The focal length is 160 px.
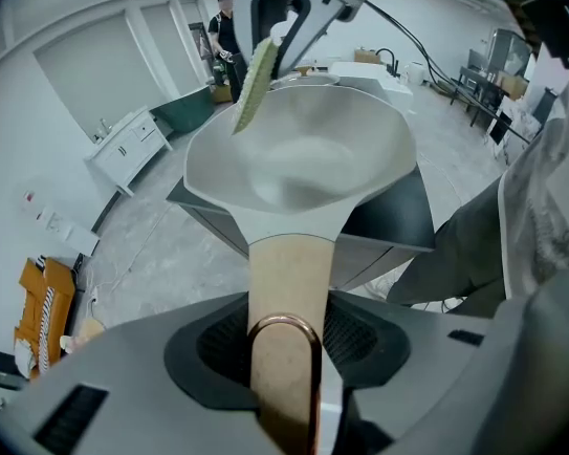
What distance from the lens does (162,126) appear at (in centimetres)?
209.4

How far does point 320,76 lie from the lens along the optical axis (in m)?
0.54

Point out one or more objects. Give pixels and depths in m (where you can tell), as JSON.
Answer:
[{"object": "handle", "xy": [287, 276]}, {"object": "scrubber", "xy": [255, 86], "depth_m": 0.105}]

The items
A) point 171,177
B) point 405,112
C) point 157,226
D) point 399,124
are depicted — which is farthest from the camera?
point 171,177

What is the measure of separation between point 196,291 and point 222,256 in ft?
1.03

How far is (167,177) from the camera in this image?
171.2 centimetres

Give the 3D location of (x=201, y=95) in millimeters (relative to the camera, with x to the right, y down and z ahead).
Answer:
(-1437, -2236, 2016)

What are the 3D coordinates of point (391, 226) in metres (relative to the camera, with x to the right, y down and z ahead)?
(0.146, 0.001, 0.192)

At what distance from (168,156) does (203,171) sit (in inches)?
105.15

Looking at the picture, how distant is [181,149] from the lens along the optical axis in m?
2.01

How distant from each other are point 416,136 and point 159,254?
9.565 ft

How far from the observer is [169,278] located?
3.488 feet

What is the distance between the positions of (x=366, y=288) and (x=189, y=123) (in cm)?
326.2

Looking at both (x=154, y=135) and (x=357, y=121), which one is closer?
(x=357, y=121)

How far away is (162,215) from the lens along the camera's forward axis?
4.581 ft

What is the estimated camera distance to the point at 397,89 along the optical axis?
2.798 ft

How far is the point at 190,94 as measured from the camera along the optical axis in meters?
1.79

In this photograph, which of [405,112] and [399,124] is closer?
[399,124]
